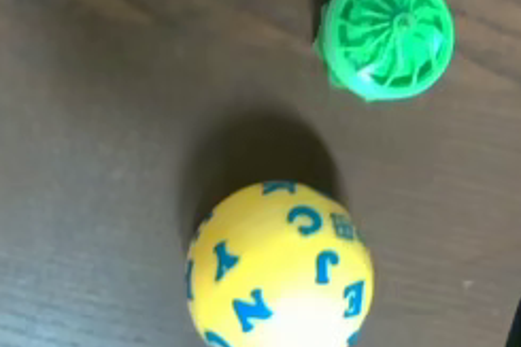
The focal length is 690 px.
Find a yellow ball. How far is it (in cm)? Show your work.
Location: (277, 265)
Endpoints: (196, 237), (362, 320)
Apparent size = sqrt((362 - 196)^2 + (320 - 237)^2) = 186 px
Real size ≈ 6.0 cm
Distance from the camera = focal length * real size / apparent size = 690 * 6.0 / 186 = 22.3 cm
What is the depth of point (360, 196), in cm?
28.6
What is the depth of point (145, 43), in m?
0.288
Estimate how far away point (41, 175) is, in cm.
28.0
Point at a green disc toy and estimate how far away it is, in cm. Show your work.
Location: (385, 35)
Endpoints: (325, 6), (447, 62)
Apparent size = sqrt((447 - 325)^2 + (62 - 6)^2) = 134 px
Real size ≈ 5.2 cm
Distance from the camera = focal length * real size / apparent size = 690 * 5.2 / 134 = 26.8 cm
